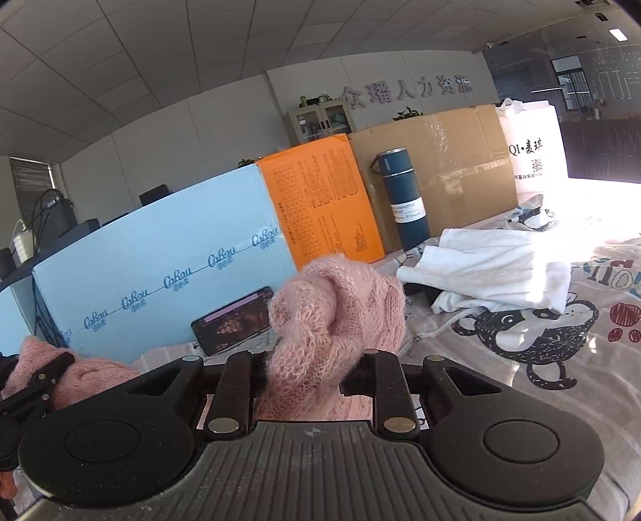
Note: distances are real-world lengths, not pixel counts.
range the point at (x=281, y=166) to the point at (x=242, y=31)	9 feet
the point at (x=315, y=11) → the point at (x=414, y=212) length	10 feet
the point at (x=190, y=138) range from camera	12 feet
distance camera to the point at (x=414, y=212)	2 feet
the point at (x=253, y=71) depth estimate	11 feet
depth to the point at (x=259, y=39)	8 feet
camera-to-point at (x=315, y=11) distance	7 feet
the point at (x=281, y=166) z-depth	2 feet
